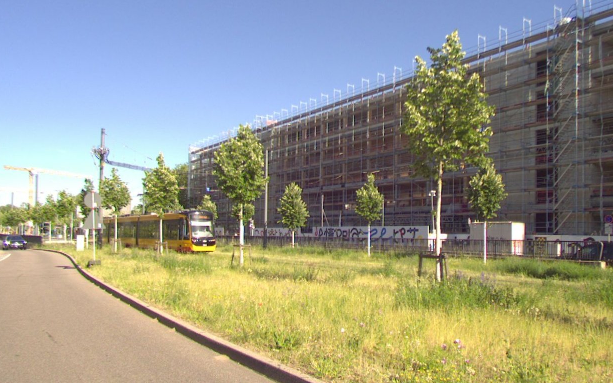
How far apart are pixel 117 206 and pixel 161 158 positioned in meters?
9.77

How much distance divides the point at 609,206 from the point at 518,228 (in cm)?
759

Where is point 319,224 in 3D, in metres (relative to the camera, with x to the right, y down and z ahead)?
(2.01, 4.80, 72.90)

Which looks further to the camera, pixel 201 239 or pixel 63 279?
pixel 201 239

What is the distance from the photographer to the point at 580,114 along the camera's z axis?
41.7 metres

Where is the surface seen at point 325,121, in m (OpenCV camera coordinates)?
(3.06, -10.47, 77.62)

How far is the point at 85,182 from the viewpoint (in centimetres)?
4499

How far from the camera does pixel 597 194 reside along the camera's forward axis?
141 ft

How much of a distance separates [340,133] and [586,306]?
202ft

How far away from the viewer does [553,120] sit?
144ft

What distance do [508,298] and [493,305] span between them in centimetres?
92

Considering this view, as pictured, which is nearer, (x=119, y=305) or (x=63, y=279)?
(x=119, y=305)

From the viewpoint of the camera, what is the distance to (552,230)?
1944 inches

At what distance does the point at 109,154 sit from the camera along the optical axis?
40.9 metres

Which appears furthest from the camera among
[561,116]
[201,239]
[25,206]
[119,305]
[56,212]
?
[25,206]

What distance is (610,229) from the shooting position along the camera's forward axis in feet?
121

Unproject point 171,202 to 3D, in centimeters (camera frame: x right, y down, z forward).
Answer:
(-749, 62, 2797)

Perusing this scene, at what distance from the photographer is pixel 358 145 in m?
68.0

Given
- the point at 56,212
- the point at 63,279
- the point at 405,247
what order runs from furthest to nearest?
the point at 56,212
the point at 405,247
the point at 63,279

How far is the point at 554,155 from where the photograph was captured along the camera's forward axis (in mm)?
43831

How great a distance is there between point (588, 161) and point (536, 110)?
27.8 ft

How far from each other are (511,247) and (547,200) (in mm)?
5214

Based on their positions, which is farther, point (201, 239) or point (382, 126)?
point (382, 126)
